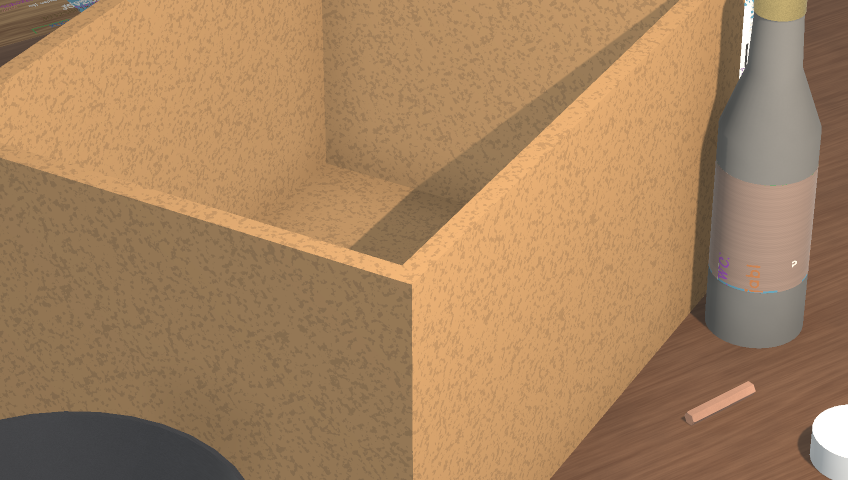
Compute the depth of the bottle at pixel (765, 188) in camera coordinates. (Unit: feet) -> Around 4.7 ft.
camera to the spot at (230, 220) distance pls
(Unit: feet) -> Roughly 4.0 ft from the viewpoint.
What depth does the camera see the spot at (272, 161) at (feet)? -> It's about 5.3 ft away.
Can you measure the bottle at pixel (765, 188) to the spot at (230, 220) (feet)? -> Straight line: 1.2 ft.
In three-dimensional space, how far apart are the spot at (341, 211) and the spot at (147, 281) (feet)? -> 1.3 ft
